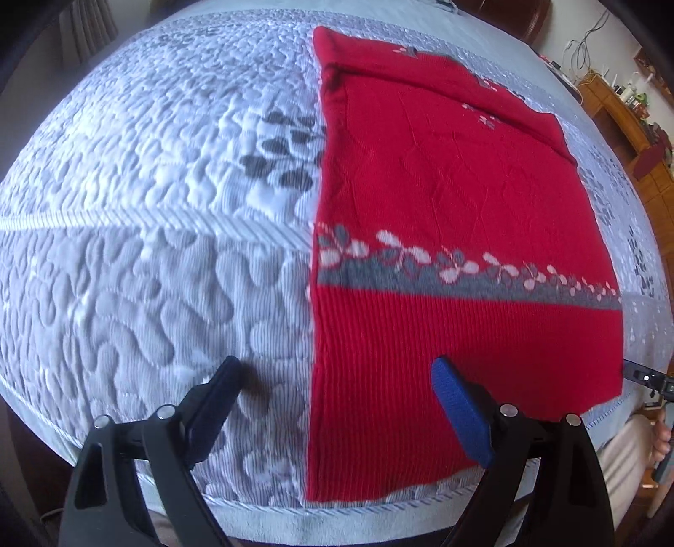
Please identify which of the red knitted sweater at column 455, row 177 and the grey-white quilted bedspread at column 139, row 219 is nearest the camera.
It looks like the grey-white quilted bedspread is nearer.

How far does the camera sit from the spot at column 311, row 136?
17.2 centimetres.

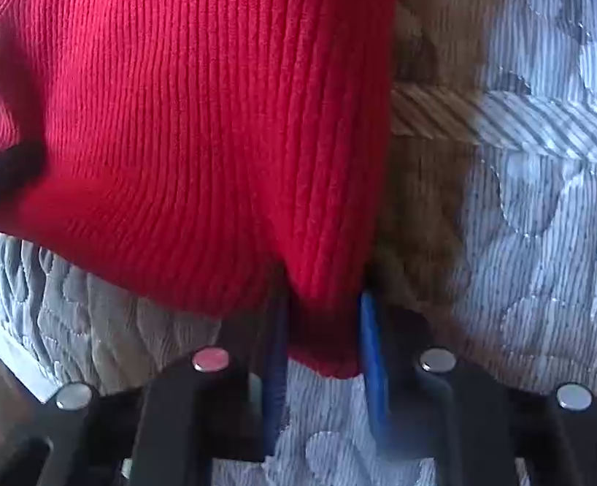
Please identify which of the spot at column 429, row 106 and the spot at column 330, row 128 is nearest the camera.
It looks like the spot at column 330, row 128 is nearer.

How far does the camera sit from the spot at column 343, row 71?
10.0 centimetres.

